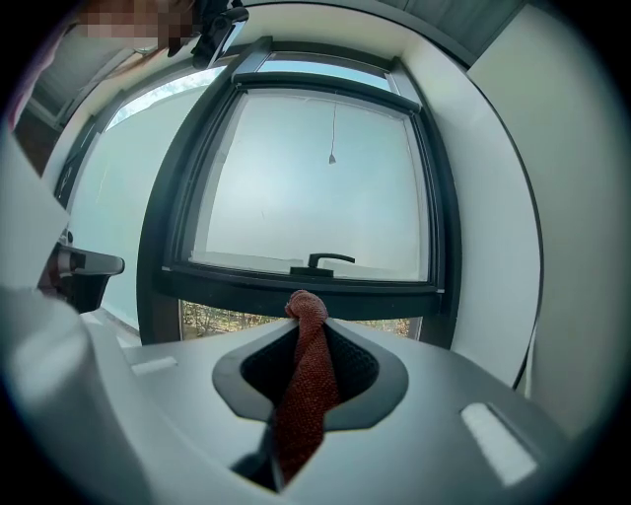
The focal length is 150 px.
- real distance the black handle located at x=314, y=259 to the surface at x=326, y=220: 133 mm.
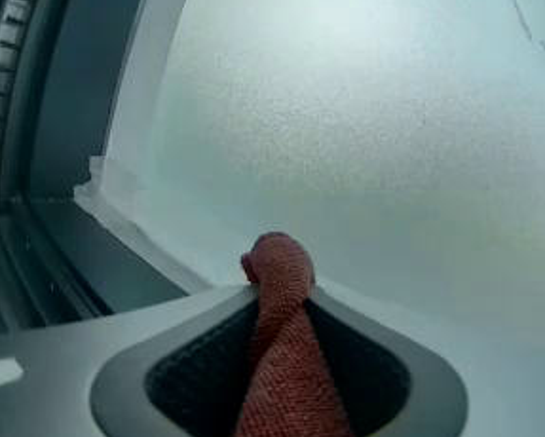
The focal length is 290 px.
- real distance the surface at x=369, y=312 to the surface at x=240, y=369: 54 mm.
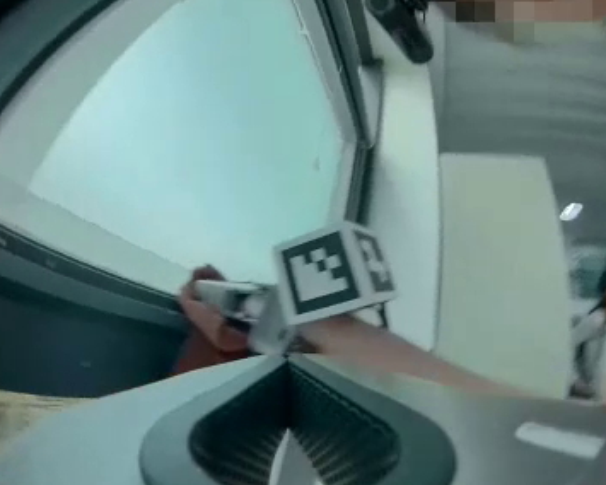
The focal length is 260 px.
- real distance the cloth located at x=197, y=342 to the surface at x=347, y=130: 902 mm.
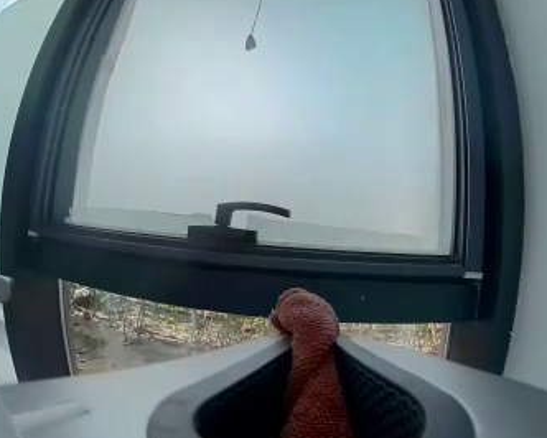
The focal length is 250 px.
- real distance the surface at x=386, y=99 to the surface at x=467, y=358: 499 mm.
